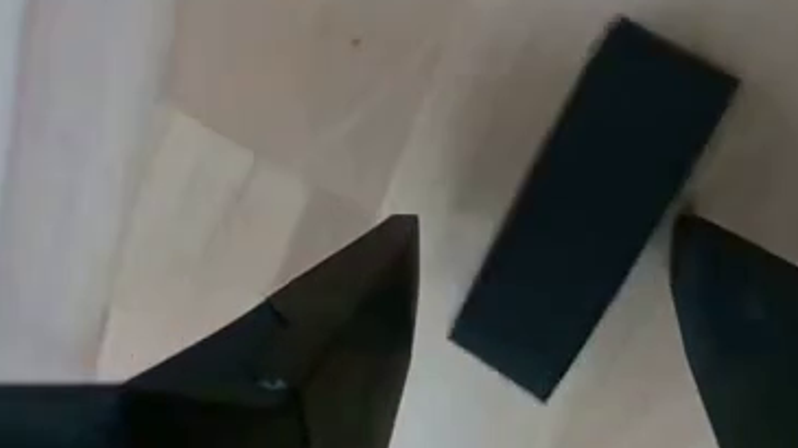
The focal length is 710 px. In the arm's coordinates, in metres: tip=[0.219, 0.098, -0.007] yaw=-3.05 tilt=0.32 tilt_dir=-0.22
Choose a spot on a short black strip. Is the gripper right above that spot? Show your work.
Short black strip: pixel (591, 210)
Spot straight below the gripper: (552, 248)
Error right in the image ~ 0.006 m
Error up in the image ~ 0.008 m
Image right, in the arm's axes = (cos(yaw), sin(yaw)) = (cos(-3.05), sin(-3.05)) = (-0.996, -0.091)
Image up, in the arm's axes = (-sin(yaw), cos(yaw)) = (0.091, -0.996)
Move = error right * image right + error up * image up = 0.006 * (-0.996, -0.091) + 0.008 * (0.091, -0.996) = (-0.005, -0.009) m
Target = tip + move = (0.219, 0.098) + (-0.005, -0.009) = (0.214, 0.089) m
Distance to move = sqrt((-0.005)**2 + (-0.009)**2) = 0.010 m
Lined up (within 0.02 m)? 0.010 < 0.02, so yes
